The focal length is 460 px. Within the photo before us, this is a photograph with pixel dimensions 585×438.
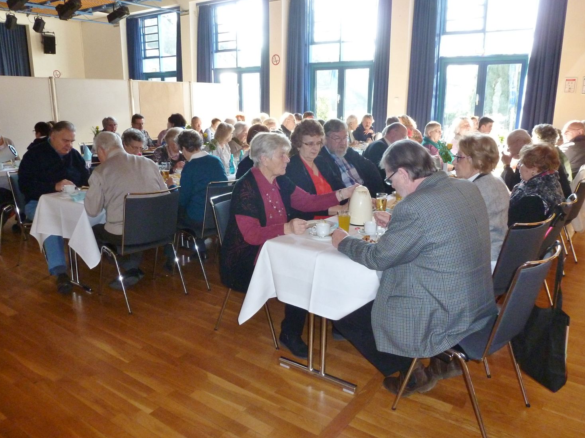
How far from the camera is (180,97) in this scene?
10.5m

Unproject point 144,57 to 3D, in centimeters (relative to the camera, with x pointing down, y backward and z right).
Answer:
(-474, -1341, -436)

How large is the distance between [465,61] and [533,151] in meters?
6.59

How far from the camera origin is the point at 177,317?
10.6 ft

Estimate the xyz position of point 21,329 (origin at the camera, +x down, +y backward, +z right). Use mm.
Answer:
(729, -3020, -1781)

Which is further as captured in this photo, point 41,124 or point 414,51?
point 414,51

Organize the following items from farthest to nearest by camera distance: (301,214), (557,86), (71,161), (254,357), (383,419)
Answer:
1. (557,86)
2. (71,161)
3. (301,214)
4. (254,357)
5. (383,419)

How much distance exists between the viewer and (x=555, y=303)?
6.61ft

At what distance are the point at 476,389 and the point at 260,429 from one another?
1.16 m

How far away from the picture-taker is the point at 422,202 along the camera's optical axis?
5.78 feet

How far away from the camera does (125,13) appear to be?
34.3ft

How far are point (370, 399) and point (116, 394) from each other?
4.26ft

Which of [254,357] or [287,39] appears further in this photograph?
[287,39]

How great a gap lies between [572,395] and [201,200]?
111 inches

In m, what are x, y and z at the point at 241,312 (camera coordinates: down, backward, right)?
(0.50, -2.49, -0.28)

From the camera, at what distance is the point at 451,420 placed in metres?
2.20

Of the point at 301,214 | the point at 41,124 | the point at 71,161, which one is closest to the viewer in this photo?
the point at 301,214

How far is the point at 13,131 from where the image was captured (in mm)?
8189

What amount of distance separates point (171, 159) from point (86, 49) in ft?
36.2

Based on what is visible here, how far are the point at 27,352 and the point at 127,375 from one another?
0.70m

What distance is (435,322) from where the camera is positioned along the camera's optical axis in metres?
1.88

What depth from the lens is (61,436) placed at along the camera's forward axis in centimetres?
206

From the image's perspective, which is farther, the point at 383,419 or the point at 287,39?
the point at 287,39
